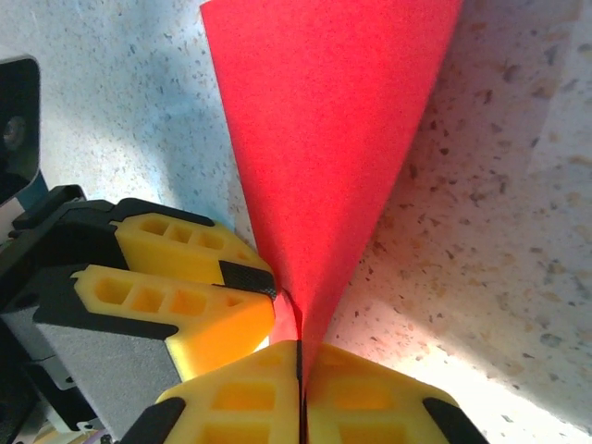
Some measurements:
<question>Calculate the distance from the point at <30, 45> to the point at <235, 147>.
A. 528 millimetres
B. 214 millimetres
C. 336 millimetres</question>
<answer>C.</answer>
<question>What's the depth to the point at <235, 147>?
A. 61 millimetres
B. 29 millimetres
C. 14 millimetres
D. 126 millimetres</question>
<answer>D.</answer>
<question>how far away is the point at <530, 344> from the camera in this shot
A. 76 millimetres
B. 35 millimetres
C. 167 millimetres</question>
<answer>A.</answer>
